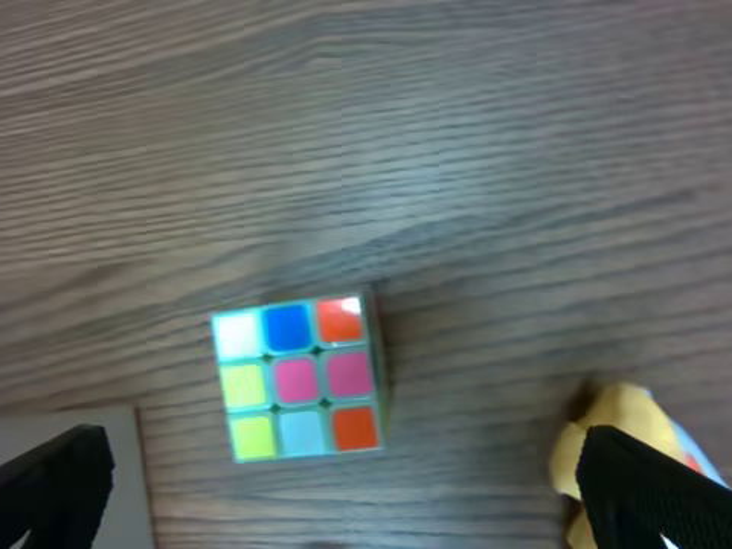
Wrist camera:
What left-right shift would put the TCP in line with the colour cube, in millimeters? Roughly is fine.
left 14
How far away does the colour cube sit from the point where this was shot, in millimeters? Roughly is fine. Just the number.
176
